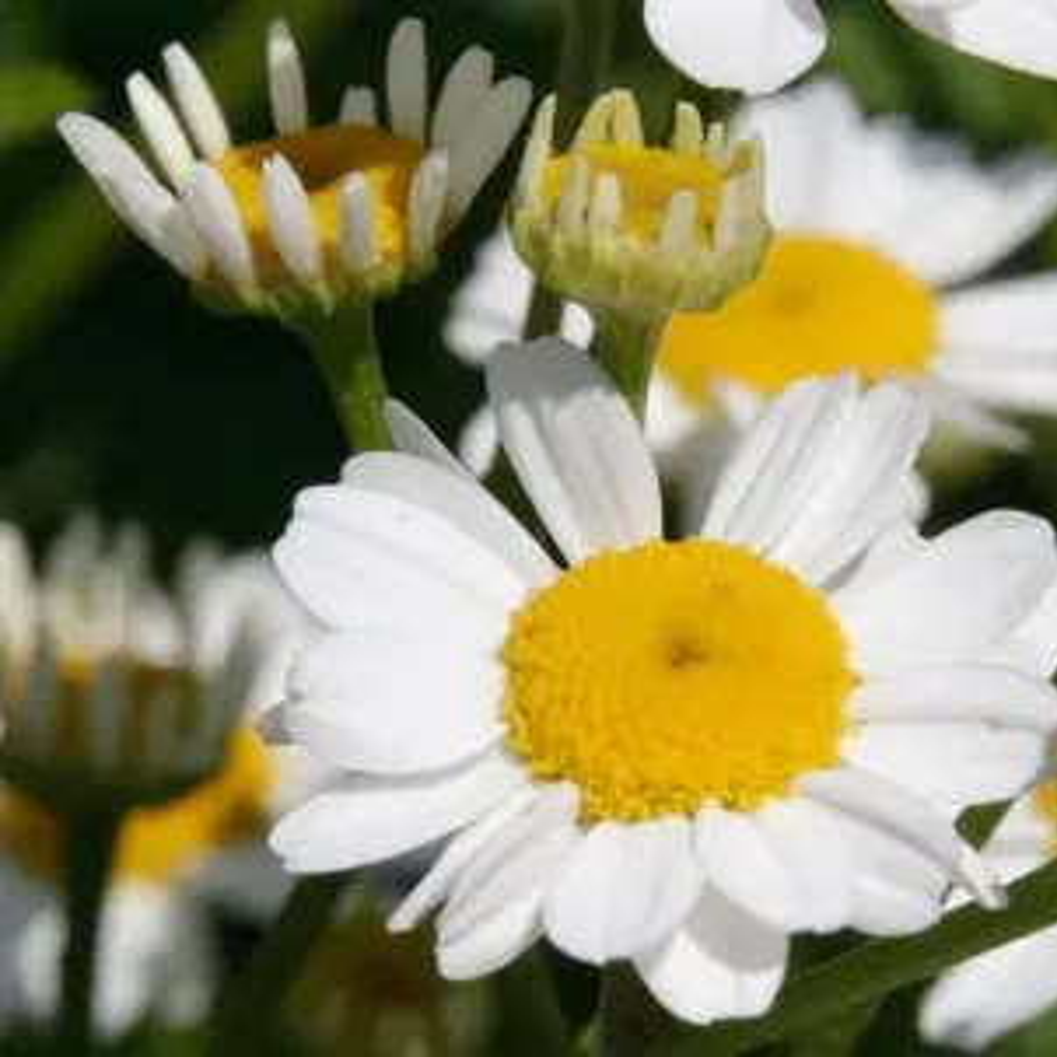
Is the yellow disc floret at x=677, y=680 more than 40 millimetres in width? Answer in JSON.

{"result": false}

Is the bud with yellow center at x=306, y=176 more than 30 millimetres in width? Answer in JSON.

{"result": false}

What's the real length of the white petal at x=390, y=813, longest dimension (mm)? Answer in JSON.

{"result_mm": 12}

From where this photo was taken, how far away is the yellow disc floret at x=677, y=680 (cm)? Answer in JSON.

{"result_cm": 22.6}

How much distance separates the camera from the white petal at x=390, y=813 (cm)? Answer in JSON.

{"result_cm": 22.1}

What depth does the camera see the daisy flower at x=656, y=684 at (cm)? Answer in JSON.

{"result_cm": 22.6}

